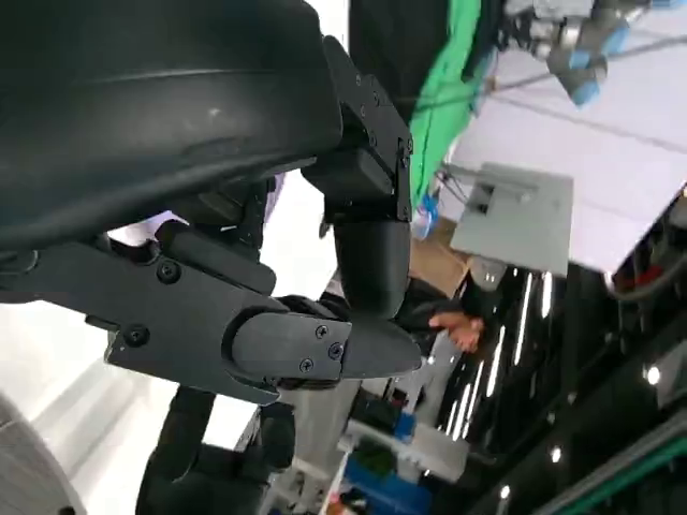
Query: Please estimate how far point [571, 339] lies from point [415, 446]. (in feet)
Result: Taking depth into account, point [571, 339] and point [415, 446] are 7.6 ft apart.
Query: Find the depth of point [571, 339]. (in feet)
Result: Looking through the camera, point [571, 339] is about 13.3 ft away.
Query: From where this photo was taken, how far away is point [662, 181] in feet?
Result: The z-distance from the camera to point [662, 181] is 5.7 ft.
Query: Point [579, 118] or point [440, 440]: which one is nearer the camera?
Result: In the depth comparison of point [579, 118] and point [440, 440], the closer one is point [579, 118].
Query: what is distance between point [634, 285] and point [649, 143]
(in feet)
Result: Taking depth into account, point [634, 285] and point [649, 143] are 8.0 ft apart.
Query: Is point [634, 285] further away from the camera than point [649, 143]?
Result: Yes.
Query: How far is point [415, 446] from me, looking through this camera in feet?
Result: The distance between the camera and point [415, 446] comes out to 17.0 ft.
